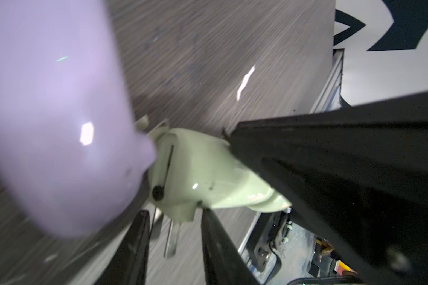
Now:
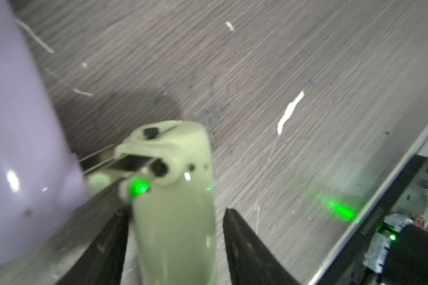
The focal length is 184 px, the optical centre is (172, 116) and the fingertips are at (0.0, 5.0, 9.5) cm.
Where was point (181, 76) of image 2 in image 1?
[170, 26]
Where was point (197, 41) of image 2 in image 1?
out of view
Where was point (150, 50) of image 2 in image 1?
out of view
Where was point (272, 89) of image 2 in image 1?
[235, 59]
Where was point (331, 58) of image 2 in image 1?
[271, 43]
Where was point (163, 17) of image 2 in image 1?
out of view
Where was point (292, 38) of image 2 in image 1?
[250, 18]
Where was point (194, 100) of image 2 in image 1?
[180, 53]
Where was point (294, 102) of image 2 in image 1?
[248, 74]
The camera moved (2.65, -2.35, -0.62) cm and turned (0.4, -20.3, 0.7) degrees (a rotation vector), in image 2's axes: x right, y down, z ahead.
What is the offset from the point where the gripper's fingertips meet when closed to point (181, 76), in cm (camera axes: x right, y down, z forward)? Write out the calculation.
In image 1: (170, 26)
Lens distortion: small
With the camera's turn undone = (170, 26) rotated by (-0.4, 20.3, -0.7) degrees = (236, 22)
Disparity in x = 236 - 181 = 55 px
Pixels from centre = 236 - 172 = 64 px
Depth = (focal length * move right - pixels from centre * move ahead) / disparity = (184 * 2.65 - 64 * (-0.62)) / 55 = (487.6 - (-39.68)) / 55 = 527.28 / 55 = 9.6 cm
Right of the camera = (x - centre x) * depth / focal length = (181 - 172) * 9.6 / 184 = 0.5 cm
Down from the camera = (y - centre y) * depth / focal length = (76 - 116) * 9.6 / 184 = -2.1 cm
From the fingertips = (right, down, depth) - fingertips = (0.5, -2.1, 9.6) - (0.0, 5.0, 9.5) = (0.5, -7.1, 0.1) cm
Between the fingers? no
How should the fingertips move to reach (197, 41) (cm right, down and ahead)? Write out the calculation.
In image 1: out of view, so can't triangulate
Estimated depth: about 9.5 cm
Right of the camera: about 1.3 cm
Down from the camera: about -3.6 cm
From the fingertips = (right, down, depth) - fingertips = (1.3, -3.6, 9.5) - (0.0, 5.0, 9.5) = (1.3, -8.6, 0.0) cm
Between the fingers? no
